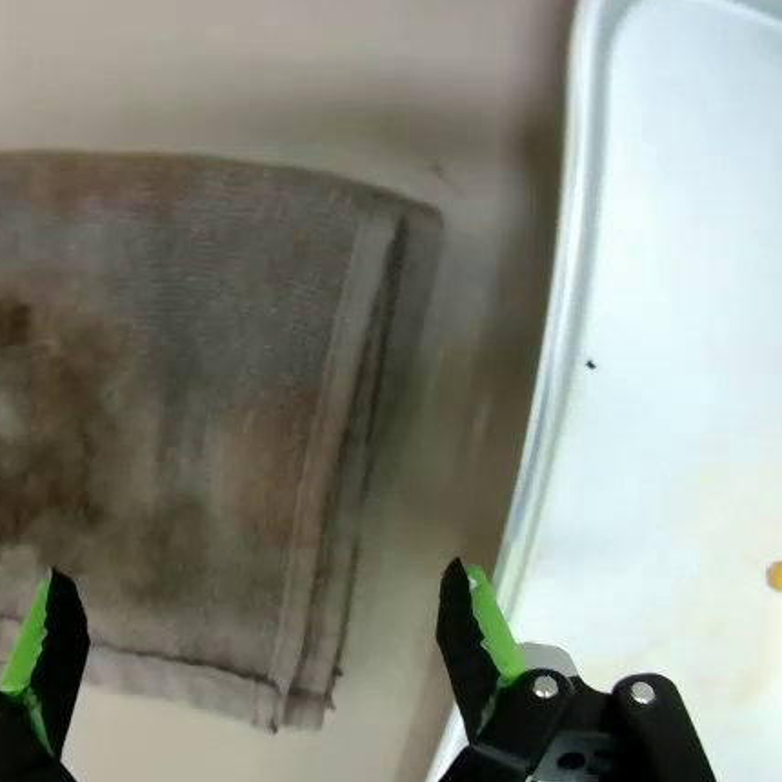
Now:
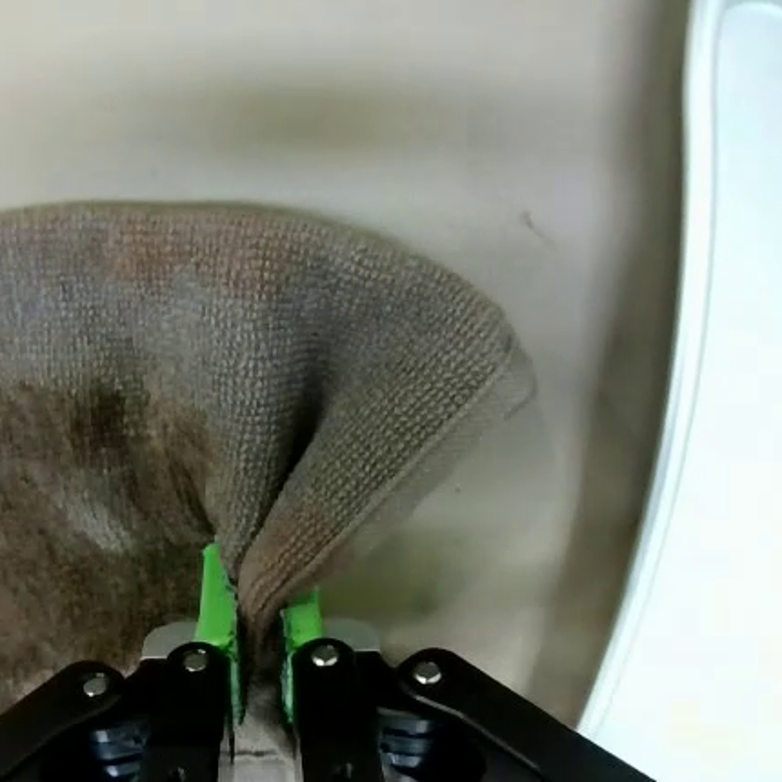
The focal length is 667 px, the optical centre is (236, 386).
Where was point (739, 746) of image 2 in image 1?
hidden
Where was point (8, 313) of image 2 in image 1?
out of view
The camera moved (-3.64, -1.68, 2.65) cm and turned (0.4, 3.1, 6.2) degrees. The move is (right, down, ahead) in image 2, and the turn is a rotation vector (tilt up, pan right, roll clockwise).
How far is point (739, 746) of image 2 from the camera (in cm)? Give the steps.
In image 1: hidden, so can't triangulate
Depth by eye: about 16.4 cm
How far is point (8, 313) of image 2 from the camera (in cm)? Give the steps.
In image 1: out of view, so can't triangulate
Depth by eye: about 12.6 cm
